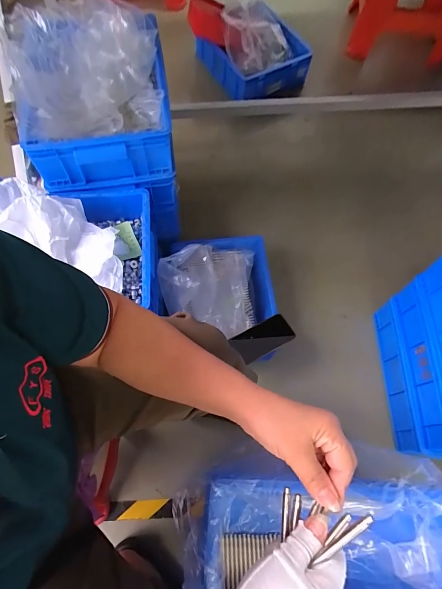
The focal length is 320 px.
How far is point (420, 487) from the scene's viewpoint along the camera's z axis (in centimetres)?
48.7

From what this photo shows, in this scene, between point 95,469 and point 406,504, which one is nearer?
point 406,504

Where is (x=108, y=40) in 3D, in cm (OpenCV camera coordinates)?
(-25.3, -53.5, 75.3)

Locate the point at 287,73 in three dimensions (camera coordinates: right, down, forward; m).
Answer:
(0.231, -0.798, 1.347)

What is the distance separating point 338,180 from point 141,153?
1128 mm

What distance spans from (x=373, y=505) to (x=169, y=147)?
0.744 metres

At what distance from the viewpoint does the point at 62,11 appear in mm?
766

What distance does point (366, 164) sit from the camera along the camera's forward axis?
5.043ft

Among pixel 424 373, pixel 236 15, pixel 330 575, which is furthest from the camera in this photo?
pixel 236 15

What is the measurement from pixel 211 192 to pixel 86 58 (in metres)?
0.562

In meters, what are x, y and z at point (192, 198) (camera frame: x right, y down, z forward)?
(-0.115, -0.327, 1.197)

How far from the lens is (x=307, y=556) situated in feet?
0.800

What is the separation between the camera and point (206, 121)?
1.160m

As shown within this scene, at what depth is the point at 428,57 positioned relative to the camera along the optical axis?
60.68 inches

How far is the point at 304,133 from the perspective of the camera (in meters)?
1.407

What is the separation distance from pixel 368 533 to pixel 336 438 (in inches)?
16.66

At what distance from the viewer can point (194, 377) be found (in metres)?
0.317

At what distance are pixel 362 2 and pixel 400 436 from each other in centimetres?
175.2

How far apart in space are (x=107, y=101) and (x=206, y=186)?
0.522 metres

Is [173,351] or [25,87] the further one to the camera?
[25,87]

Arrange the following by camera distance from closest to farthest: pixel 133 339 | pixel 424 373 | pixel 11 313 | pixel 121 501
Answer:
pixel 11 313 < pixel 133 339 < pixel 121 501 < pixel 424 373

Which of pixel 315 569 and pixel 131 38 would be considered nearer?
pixel 315 569

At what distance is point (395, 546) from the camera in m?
0.522
